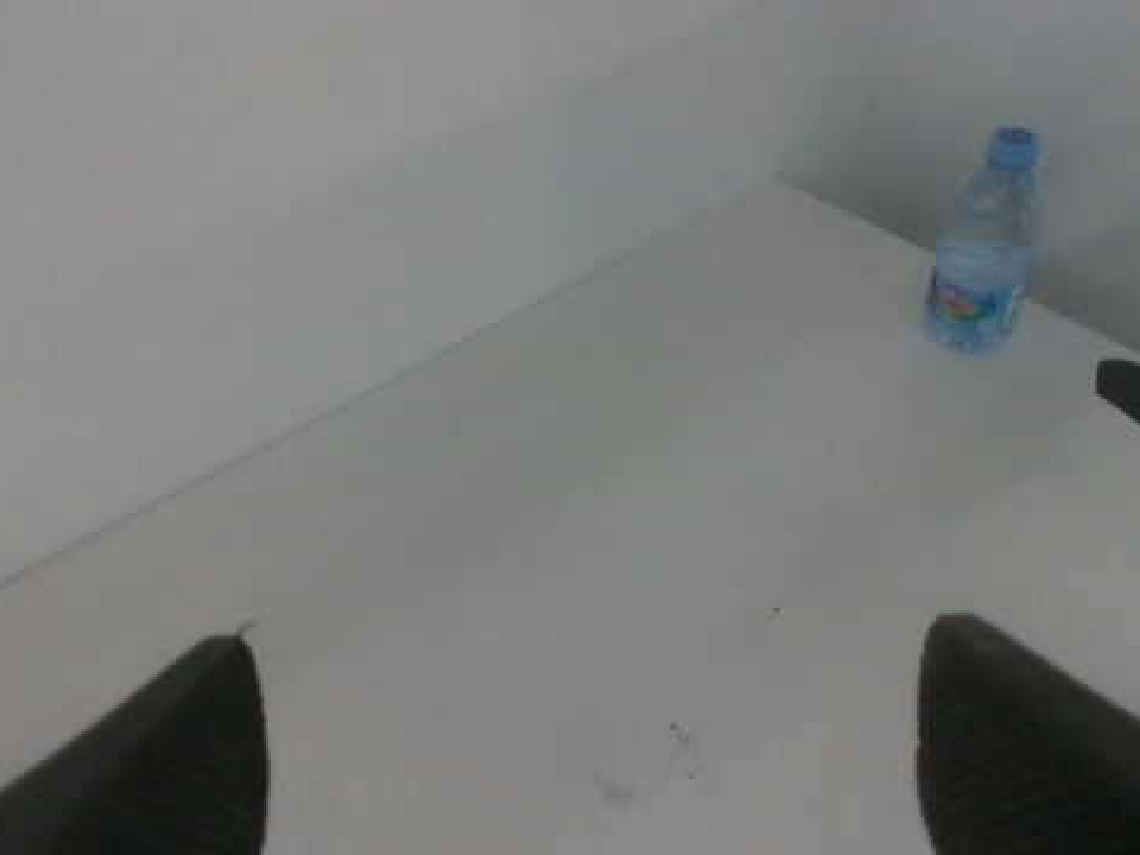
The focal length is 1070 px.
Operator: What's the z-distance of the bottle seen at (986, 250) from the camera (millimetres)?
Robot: 730
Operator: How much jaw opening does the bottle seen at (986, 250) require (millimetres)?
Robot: 59
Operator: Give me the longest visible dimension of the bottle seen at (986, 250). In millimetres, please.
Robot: 158
